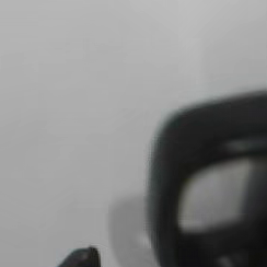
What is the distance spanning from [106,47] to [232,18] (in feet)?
0.19

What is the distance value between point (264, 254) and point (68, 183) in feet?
0.25

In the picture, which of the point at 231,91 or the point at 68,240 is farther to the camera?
the point at 231,91

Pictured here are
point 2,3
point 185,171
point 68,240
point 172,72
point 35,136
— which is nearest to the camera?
point 185,171

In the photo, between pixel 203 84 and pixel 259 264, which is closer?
pixel 259 264

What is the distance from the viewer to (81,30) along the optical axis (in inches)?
9.10

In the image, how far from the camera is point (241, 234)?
0.410ft

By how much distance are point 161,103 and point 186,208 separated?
4.8cm

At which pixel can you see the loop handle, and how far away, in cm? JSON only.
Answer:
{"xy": [207, 188], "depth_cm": 17.2}

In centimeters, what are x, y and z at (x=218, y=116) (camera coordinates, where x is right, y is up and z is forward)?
(1.5, 0.3, 9.6)

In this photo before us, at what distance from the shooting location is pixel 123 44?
22.4 centimetres

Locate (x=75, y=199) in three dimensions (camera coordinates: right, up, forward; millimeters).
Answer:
(-18, -21, 171)

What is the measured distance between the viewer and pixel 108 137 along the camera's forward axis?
189mm

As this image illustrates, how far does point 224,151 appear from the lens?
0.302ft

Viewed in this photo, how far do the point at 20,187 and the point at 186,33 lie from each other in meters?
0.10

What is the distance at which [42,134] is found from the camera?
191 millimetres

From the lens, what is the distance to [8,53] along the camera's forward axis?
0.727 ft

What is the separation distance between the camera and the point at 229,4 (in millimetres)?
241
